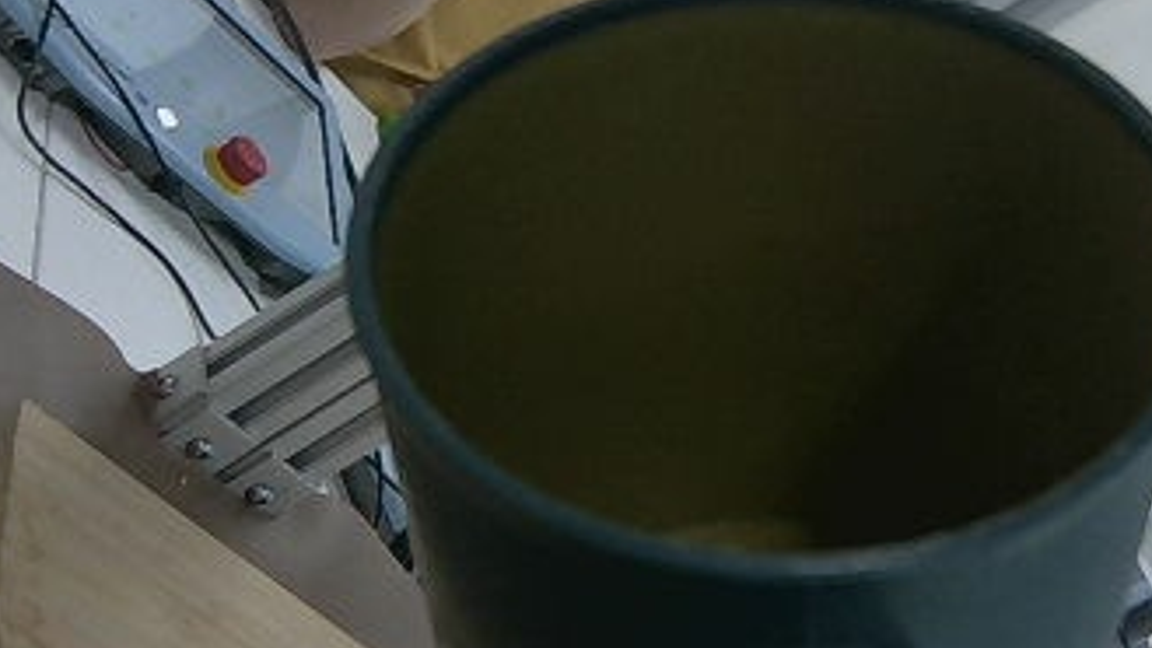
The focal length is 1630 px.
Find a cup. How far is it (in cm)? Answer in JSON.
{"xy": [786, 299], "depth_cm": 19.6}
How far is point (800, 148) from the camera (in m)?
0.184
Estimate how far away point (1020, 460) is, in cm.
18.6
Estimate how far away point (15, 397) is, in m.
0.514
